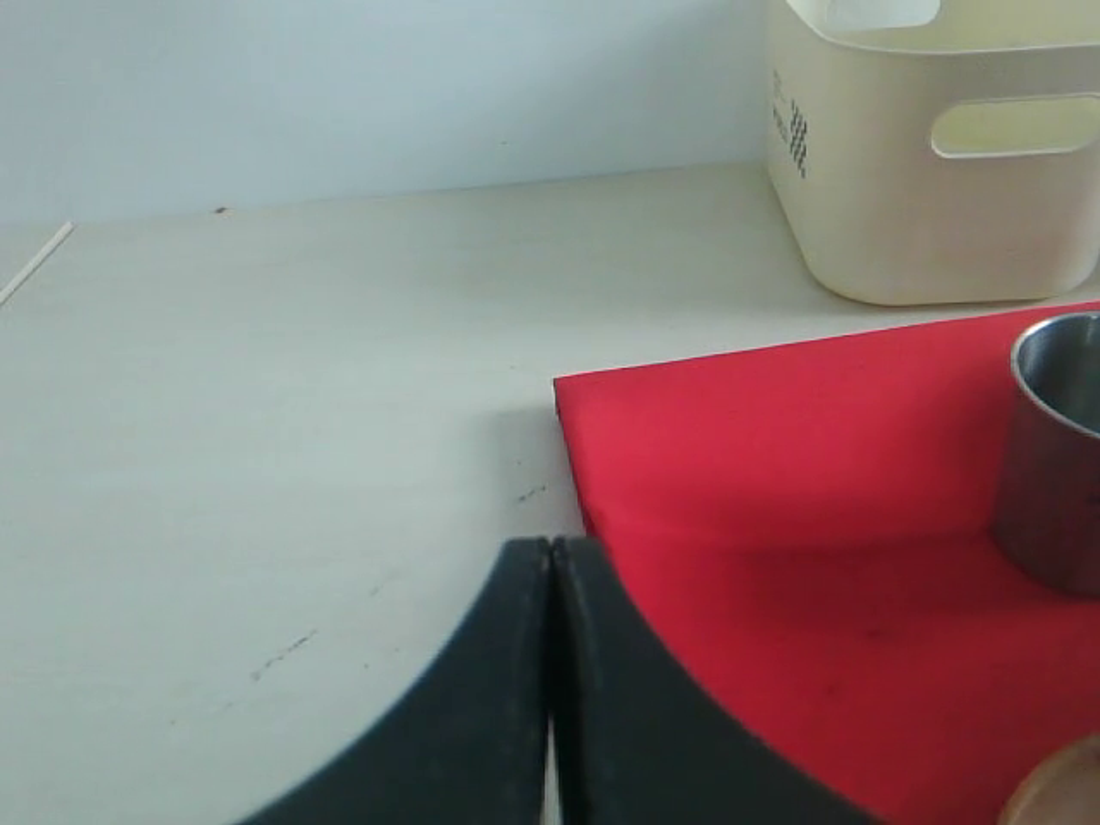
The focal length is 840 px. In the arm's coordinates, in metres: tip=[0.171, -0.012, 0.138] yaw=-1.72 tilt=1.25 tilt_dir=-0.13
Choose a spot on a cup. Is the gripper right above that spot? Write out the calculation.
Cup: pixel (1052, 449)
Spot straight below the gripper: below the image
Gap right in the image ≈ 0.154 m
Gap up in the image ≈ 0.125 m
Image right, in the arm's axes = (cos(yaw), sin(yaw)) = (cos(-1.72), sin(-1.72)) = (-0.149, -0.989)
Image up, in the arm's axes = (-sin(yaw), cos(yaw)) = (0.989, -0.149)
Move = gap right * image right + gap up * image up = 0.154 * (-0.149, -0.989) + 0.125 * (0.989, -0.149) = (0.101, -0.171) m
Target = tip + move = (0.171, -0.012) + (0.101, -0.171) = (0.272, -0.183) m
Length of the move = sqrt(0.101^2 + (-0.171)^2) = 0.199 m
Lined up (within 0.02 m)? 0.199 >= 0.02, so no
